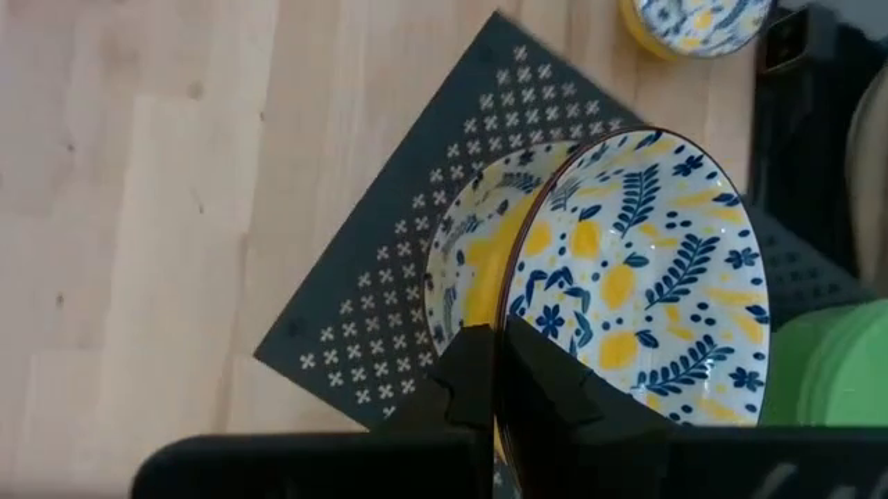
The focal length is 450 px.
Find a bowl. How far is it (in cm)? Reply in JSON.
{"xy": [683, 28], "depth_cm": 37.6}
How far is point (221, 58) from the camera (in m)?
0.346
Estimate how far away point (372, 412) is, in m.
0.221
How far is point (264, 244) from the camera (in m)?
0.346
